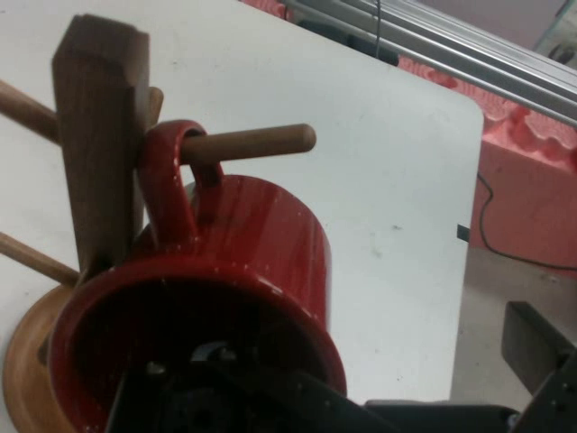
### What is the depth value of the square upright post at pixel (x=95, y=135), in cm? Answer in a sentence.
The camera sees the square upright post at pixel (x=95, y=135) at a depth of 16.7 centimetres.

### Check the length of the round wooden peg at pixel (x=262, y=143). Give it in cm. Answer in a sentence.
The maximum extent of the round wooden peg at pixel (x=262, y=143) is roughly 4.6 centimetres.

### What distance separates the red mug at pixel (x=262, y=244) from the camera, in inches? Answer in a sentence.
The red mug at pixel (x=262, y=244) is at a depth of 7.3 inches.

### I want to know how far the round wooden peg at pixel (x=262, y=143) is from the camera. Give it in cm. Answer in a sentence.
From the viewpoint of this photo, the round wooden peg at pixel (x=262, y=143) is 17.5 centimetres away.

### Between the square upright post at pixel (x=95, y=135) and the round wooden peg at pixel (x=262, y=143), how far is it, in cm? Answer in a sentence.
Taking depth into account, the round wooden peg at pixel (x=262, y=143) and the square upright post at pixel (x=95, y=135) are 5.1 centimetres apart.

